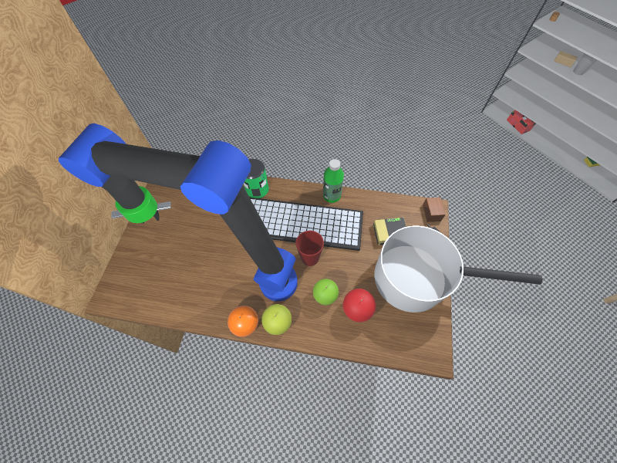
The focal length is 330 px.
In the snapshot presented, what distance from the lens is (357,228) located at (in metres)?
0.965

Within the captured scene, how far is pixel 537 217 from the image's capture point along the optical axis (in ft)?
5.849

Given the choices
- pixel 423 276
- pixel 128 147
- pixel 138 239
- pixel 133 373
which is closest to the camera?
pixel 128 147

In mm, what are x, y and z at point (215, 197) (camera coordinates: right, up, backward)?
(-136, 50, -480)

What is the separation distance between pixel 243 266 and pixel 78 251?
41.0 cm

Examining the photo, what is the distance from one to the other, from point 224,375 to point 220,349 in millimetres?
109

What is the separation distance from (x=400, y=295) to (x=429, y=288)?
0.147m

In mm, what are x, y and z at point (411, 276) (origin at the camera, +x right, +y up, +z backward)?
(284, -124, -905)

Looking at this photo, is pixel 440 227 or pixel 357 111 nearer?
pixel 440 227

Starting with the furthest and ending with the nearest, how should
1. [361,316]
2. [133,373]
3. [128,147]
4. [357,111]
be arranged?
[357,111]
[133,373]
[361,316]
[128,147]

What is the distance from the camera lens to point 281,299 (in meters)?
0.861

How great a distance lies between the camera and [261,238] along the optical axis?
64.4 cm

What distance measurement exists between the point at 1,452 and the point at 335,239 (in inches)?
63.11

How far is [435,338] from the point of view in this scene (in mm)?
832

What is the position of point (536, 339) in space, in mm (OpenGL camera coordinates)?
(1032, -491, -1488)

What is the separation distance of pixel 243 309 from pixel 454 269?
21.40 inches

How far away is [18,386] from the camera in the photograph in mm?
1424

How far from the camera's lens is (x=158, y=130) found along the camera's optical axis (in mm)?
2117

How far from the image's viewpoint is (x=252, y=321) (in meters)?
0.799

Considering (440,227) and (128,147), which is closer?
(128,147)

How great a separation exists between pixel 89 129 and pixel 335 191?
2.013 ft

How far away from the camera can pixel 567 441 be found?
1307 millimetres

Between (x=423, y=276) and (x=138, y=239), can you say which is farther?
(x=138, y=239)
